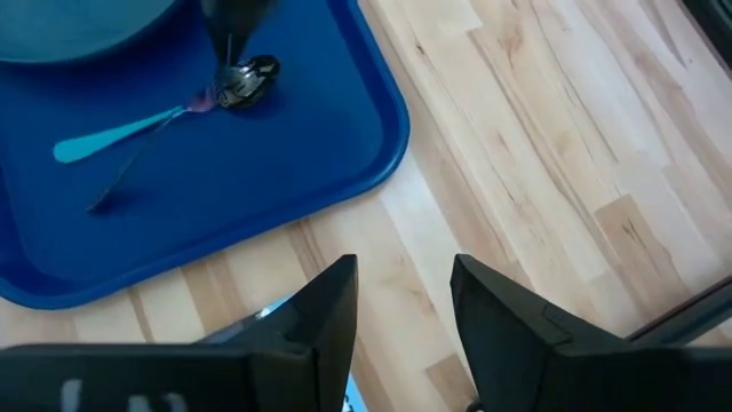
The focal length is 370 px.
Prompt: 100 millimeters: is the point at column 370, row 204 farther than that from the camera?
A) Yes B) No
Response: A

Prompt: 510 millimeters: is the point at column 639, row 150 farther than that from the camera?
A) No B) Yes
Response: A

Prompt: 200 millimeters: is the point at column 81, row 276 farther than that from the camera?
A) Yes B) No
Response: A

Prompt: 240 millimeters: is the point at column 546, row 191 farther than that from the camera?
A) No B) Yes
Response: B

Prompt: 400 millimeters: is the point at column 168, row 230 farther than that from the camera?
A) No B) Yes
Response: A

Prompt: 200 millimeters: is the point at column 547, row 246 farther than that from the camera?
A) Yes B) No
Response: A

